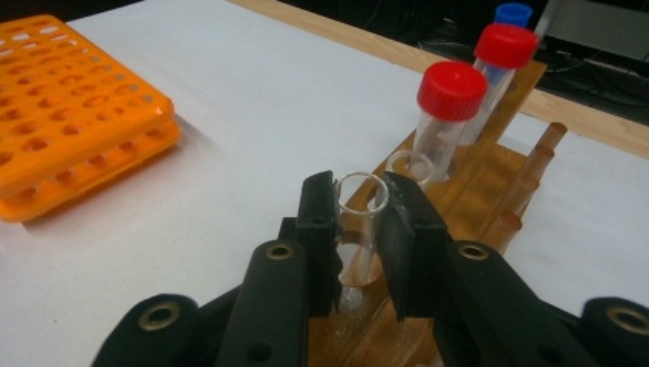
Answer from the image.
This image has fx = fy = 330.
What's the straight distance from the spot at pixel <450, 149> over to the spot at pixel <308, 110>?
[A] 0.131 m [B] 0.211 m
B
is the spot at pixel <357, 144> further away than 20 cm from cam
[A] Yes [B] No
A
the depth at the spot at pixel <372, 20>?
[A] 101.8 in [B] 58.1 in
B
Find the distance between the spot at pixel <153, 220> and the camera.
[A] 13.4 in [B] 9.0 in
B
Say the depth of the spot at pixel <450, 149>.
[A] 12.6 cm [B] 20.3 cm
A
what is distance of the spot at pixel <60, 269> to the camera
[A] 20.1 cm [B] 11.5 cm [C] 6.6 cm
A
